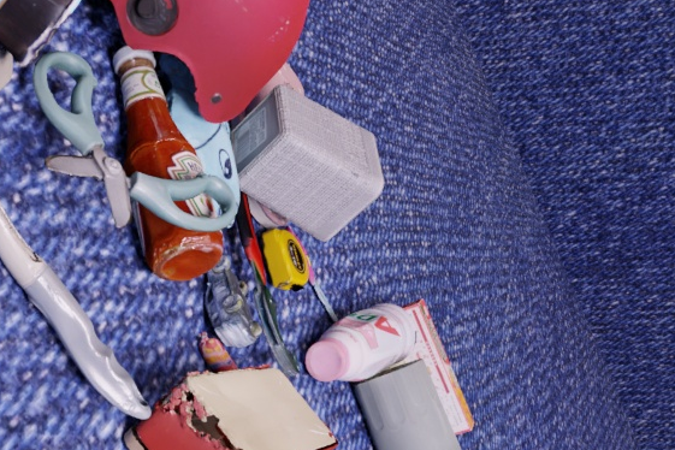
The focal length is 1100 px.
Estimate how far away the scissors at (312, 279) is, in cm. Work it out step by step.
Opposite edges: (289, 241), (338, 320)
Actual size parallel to the image plane: about 9.7 cm
Size in the image = sqrt((338 - 289)^2 + (320 - 241)^2) = 93 px
Distance = focal length * actual size / size in the image = 1100 * 9.7 / 93 = 114.7 cm
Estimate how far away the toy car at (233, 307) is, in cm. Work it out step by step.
Opposite edges: (211, 269), (245, 348)
Actual size parallel to the image plane: about 7.1 cm
Size in the image = sqrt((245 - 211)^2 + (348 - 269)^2) = 86 px
Distance = focal length * actual size / size in the image = 1100 * 7.1 / 86 = 90.8 cm
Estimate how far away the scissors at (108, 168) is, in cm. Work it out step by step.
Opposite edges: (37, 61), (230, 226)
Actual size parallel to the image plane: about 17.9 cm
Size in the image = sqrt((230 - 37)^2 + (226 - 61)^2) = 254 px
Distance = focal length * actual size / size in the image = 1100 * 17.9 / 254 = 77.5 cm
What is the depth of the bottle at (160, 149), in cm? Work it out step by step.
Opposite edges: (138, 50), (192, 279)
Actual size parallel to the image plane: about 18.5 cm
Size in the image = sqrt((192 - 138)^2 + (279 - 50)^2) = 235 px
Distance = focal length * actual size / size in the image = 1100 * 18.5 / 235 = 86.6 cm
